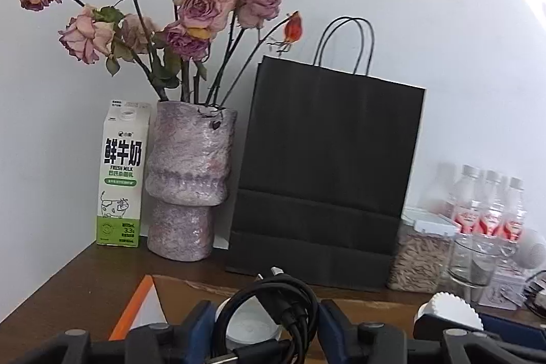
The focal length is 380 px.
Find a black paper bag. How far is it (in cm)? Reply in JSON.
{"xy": [331, 138], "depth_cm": 54.7}
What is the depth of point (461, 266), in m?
0.579
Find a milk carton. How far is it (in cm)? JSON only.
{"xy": [126, 124], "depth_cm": 54.9}
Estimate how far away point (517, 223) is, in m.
0.640
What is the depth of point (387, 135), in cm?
53.6
